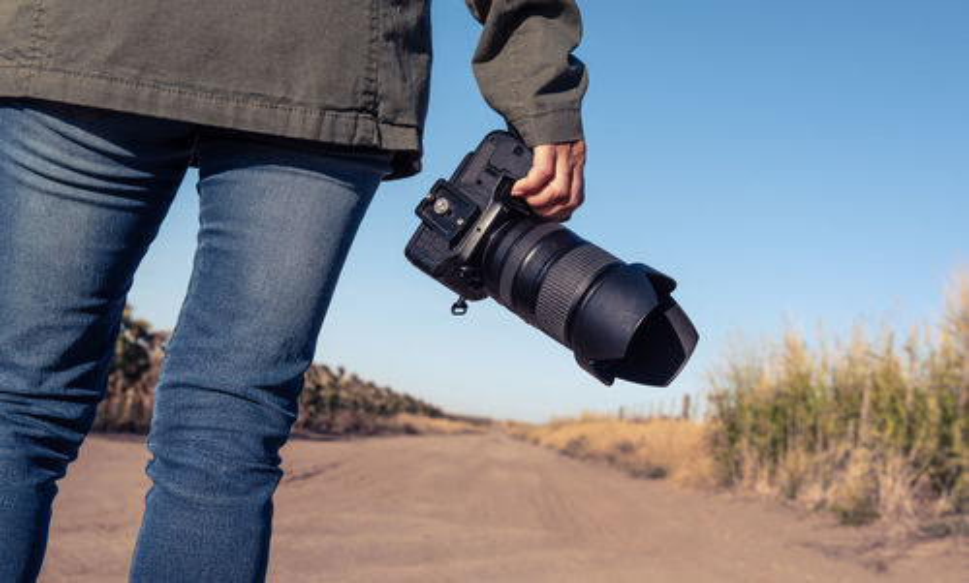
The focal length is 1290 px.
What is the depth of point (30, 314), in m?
0.878
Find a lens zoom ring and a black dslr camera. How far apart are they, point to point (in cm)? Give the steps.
Lens zoom ring: pixel (568, 287), depth ≈ 98.5 cm
Black dslr camera: pixel (549, 272), depth ≈ 98.9 cm
Offset across the image ≈ 1.9 cm
Depth offset = 98.9 - 98.5 = 0.4 cm
Straight-line distance = √(offset across the image² + depth offset²) = √(1.9² + 0.4²) = 1.9 cm
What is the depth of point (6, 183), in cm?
87.3
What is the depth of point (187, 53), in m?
0.868
